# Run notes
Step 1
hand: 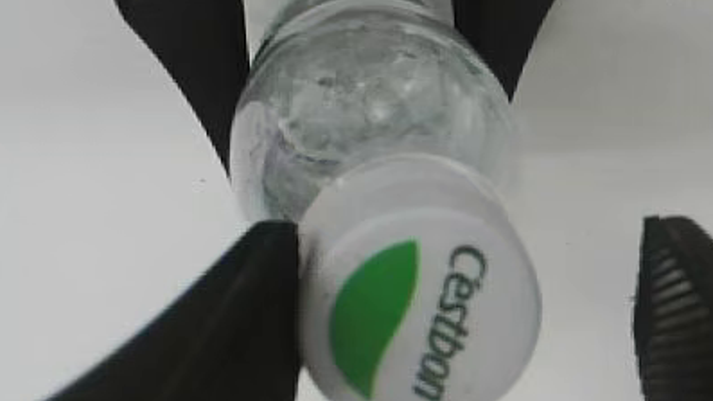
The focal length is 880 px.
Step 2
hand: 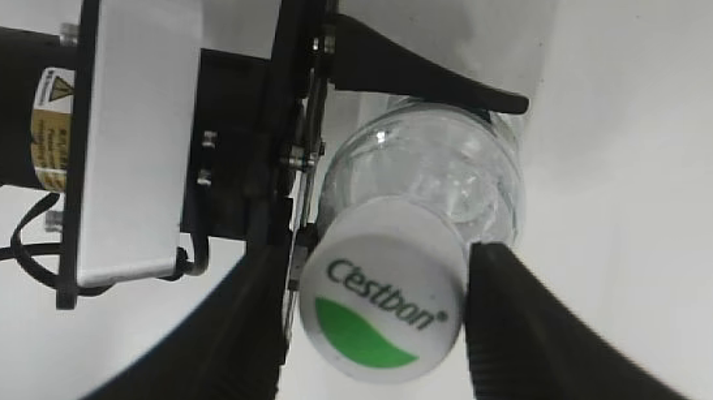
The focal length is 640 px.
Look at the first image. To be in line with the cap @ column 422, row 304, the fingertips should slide 7 mm to the left.
